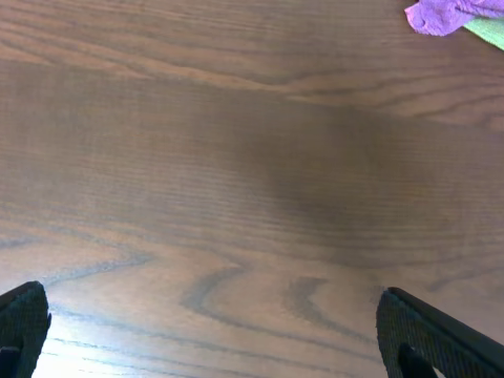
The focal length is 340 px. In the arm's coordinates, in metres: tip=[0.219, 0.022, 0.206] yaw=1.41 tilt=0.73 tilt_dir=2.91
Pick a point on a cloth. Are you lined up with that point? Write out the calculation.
Cloth: at (437, 16)
Going straight down, the gripper lands at: (195, 297)
Error right in the image ≈ 0.265 m
Error up in the image ≈ 0.301 m
Image right, in the arm's axes = (cos(yaw), sin(yaw)) = (cos(1.41), sin(1.41)) = (0.160, 0.987)
Image up, in the arm's axes = (-sin(yaw), cos(yaw)) = (-0.987, 0.160)
Move = error right × image right + error up × image up = 0.265 × (0.160, 0.987) + 0.301 × (-0.987, 0.160) = (-0.255, 0.310) m
New position = tip + move = (0.219, 0.022) + (-0.255, 0.310) = (-0.036, 0.332) m
Length of the move = √((-0.255)² + 0.310²) = 0.401 m
Lined up (within 0.02 m)? 0.401 ≥ 0.02, so no
